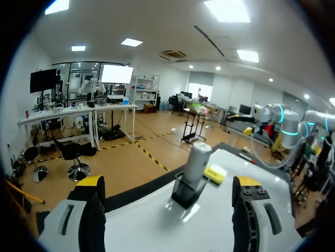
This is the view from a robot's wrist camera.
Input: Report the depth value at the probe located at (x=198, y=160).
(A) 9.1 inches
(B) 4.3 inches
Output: A
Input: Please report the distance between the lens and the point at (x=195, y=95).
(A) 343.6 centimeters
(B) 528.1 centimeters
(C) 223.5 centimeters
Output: B
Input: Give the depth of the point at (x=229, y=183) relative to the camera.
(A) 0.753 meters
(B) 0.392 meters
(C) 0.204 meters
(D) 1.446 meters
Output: B
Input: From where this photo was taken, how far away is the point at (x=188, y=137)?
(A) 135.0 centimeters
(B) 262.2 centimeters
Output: B
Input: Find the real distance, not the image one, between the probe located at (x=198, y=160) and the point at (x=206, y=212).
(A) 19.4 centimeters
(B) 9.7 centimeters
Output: A
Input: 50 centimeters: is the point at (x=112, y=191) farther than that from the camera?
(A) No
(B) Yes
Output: B
